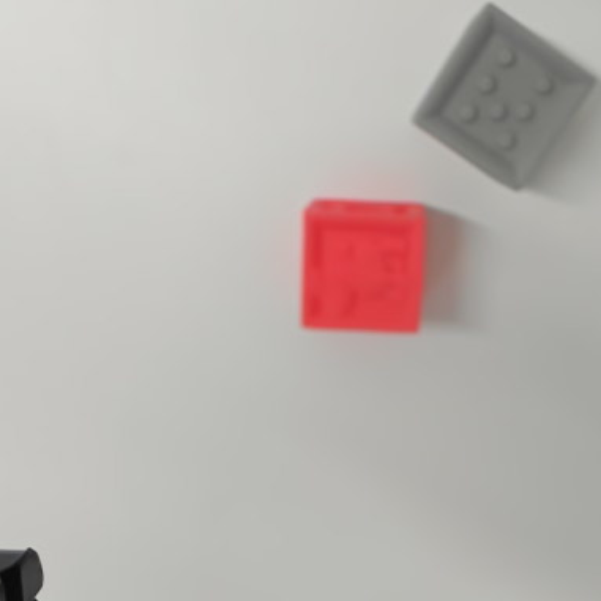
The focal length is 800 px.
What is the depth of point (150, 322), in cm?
41.6
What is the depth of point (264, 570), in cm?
45.6
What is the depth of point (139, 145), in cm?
39.2
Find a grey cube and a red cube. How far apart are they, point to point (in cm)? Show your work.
Grey cube: pixel (507, 93), depth ≈ 33.9 cm
Red cube: pixel (362, 284), depth ≈ 35.8 cm
Gap across the image ≈ 10.0 cm
Depth gap = 35.8 - 33.9 = 1.9 cm
Straight-line distance = √(gap across the image² + depth gap²) = √(10.0² + 1.9²) = 10.2 cm
